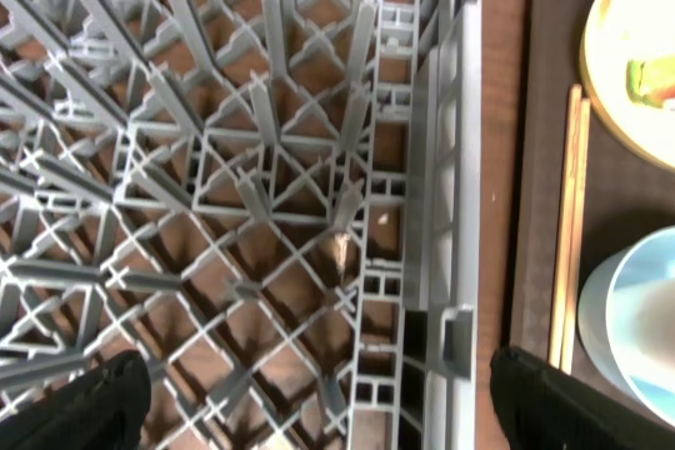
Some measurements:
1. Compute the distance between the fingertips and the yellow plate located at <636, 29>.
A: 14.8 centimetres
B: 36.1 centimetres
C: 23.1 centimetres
B
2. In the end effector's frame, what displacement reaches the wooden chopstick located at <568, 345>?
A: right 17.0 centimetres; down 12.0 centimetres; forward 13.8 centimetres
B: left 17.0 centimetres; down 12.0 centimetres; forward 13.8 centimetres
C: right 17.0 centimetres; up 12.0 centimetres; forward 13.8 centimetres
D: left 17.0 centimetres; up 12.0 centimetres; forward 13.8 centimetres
A
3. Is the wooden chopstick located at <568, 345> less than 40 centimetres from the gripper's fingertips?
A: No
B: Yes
B
